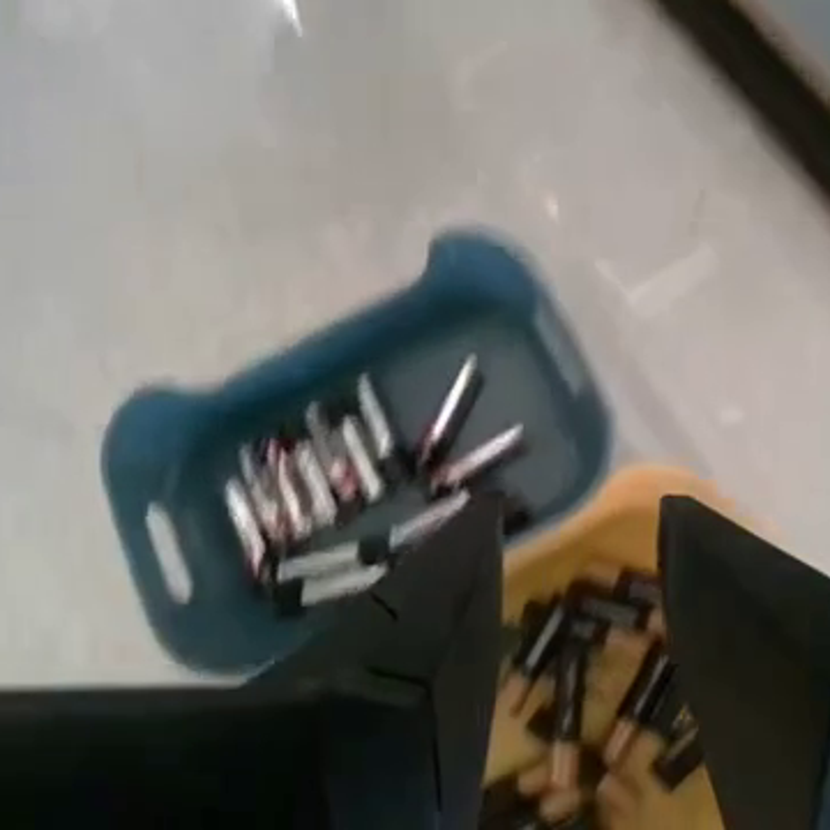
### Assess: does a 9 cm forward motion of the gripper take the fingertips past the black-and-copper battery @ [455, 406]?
No.

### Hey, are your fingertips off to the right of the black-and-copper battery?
Yes.

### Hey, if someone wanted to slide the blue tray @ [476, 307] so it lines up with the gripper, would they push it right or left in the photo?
right

